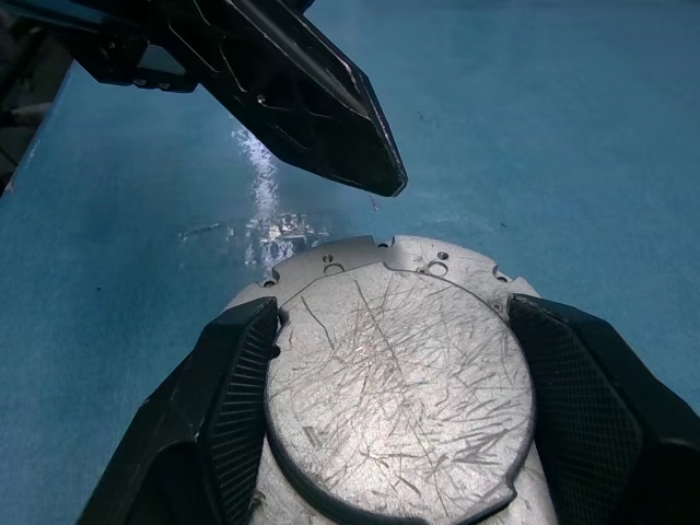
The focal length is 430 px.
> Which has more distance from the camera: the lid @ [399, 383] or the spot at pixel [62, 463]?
spot at pixel [62, 463]
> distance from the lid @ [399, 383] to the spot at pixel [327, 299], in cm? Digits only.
2.8
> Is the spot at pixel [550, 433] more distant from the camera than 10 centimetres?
No
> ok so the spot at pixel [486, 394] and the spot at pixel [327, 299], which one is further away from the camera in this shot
spot at pixel [327, 299]
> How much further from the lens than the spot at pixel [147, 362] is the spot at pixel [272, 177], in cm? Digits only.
7.5
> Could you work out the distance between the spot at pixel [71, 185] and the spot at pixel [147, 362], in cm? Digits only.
11.6
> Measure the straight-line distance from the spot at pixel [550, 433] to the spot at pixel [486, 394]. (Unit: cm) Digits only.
1.3
